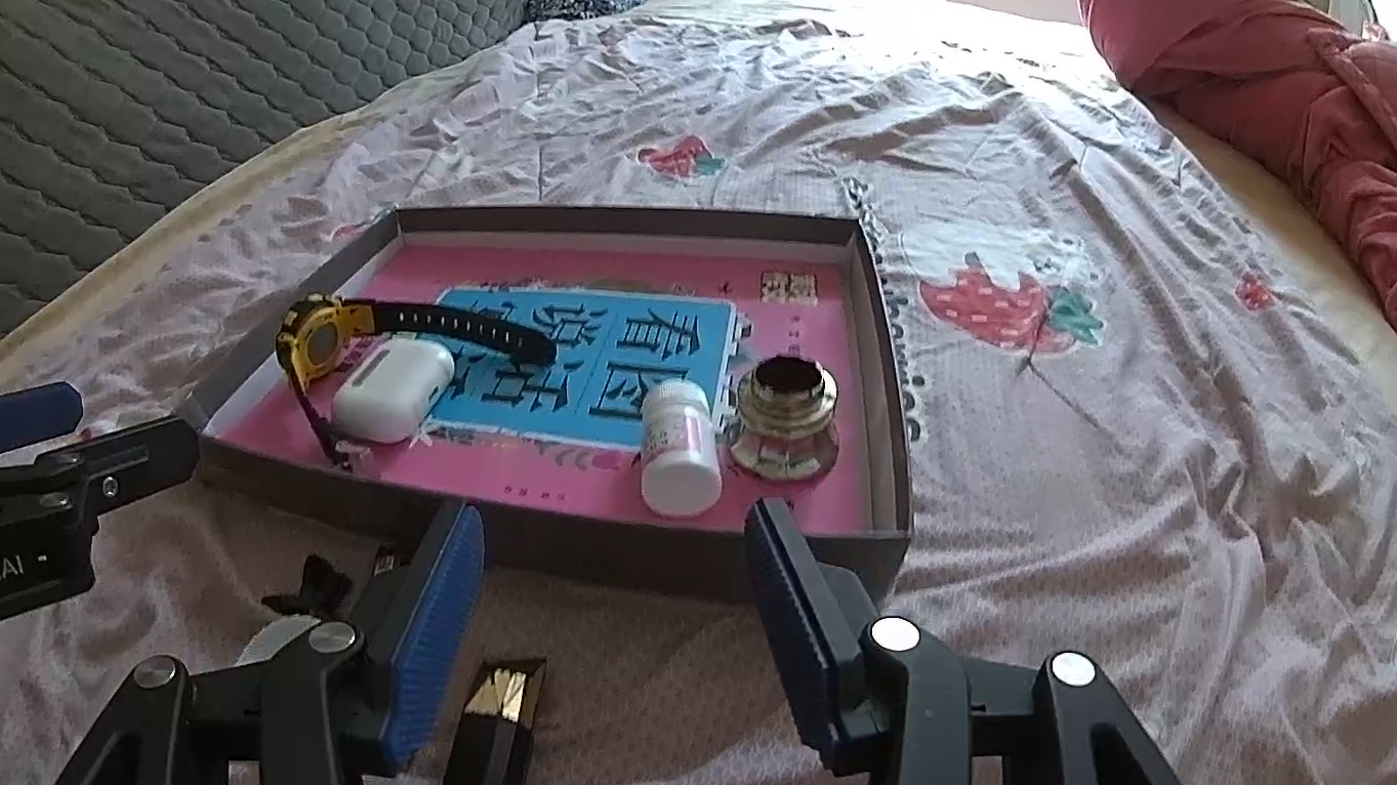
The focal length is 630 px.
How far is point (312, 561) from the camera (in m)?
0.20
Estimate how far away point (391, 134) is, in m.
0.59
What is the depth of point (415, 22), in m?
0.92
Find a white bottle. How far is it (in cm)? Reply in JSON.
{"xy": [678, 431], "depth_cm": 21.0}
